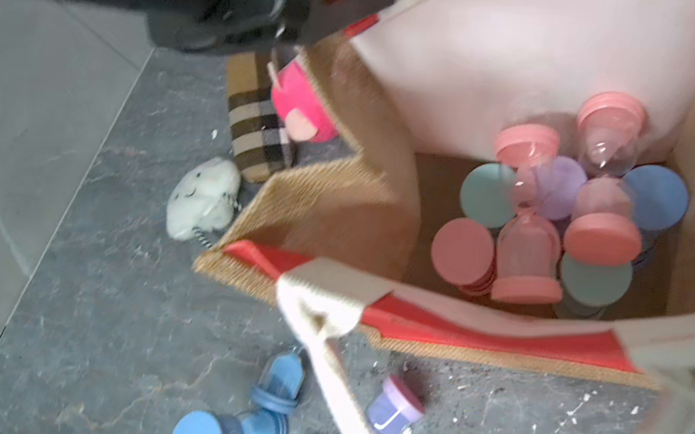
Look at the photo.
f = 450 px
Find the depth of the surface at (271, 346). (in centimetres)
44.9 cm

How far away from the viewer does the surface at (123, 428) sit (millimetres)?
483 mm

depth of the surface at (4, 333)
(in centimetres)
58.6 cm

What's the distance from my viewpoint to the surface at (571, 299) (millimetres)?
260 mm

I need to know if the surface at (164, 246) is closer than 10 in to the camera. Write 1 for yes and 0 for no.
0

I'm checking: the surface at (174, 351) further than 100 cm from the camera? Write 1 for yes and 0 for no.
0

